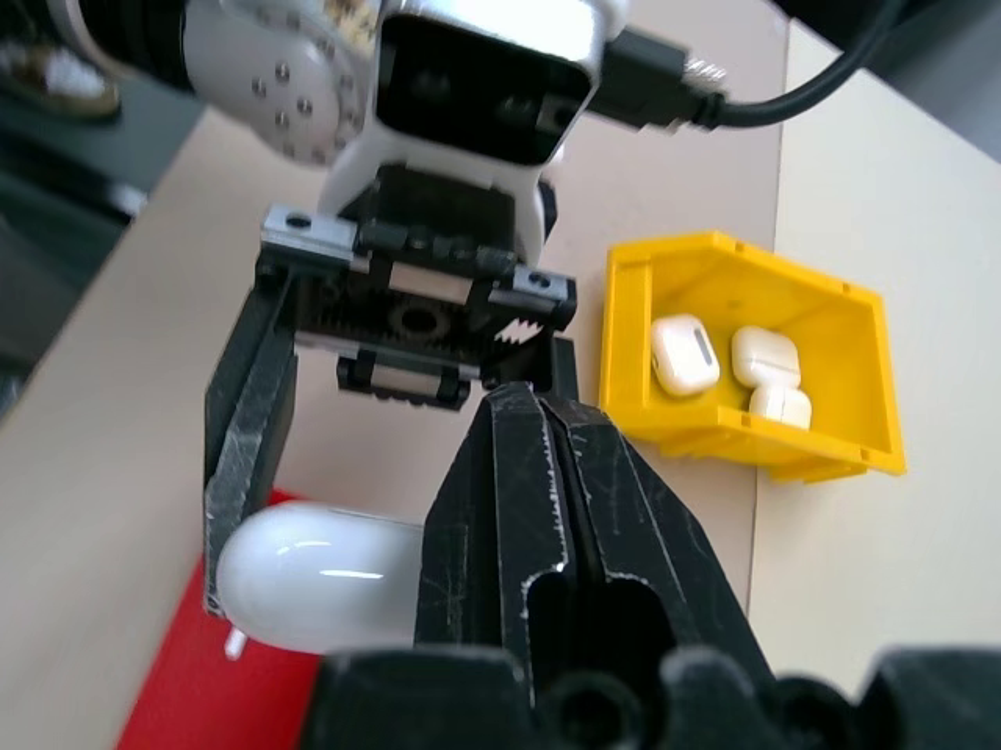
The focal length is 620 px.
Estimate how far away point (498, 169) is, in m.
0.145
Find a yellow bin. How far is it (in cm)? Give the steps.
Location: (713, 277)
Edge pixels: (753, 247), (753, 463)
Apparent size = 463 - 247 = 216 px
True size ~ 13.0 cm
Depth = focal length * true size / apparent size = 620 * 13.0 / 216 = 37.3 cm
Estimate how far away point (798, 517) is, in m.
0.417
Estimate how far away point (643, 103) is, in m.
0.155
